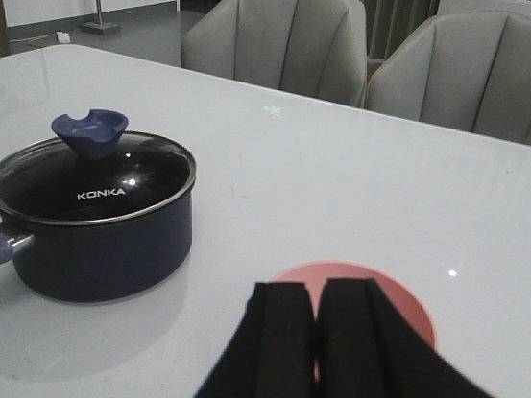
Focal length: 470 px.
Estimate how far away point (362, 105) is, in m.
1.090
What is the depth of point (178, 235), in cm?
42.7
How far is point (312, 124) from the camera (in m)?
0.815
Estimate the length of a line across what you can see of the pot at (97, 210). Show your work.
Real span ~ 17.1 cm
Edge pixels: (97, 109), (97, 300)
Span in the image = 300 - 109 = 191 px
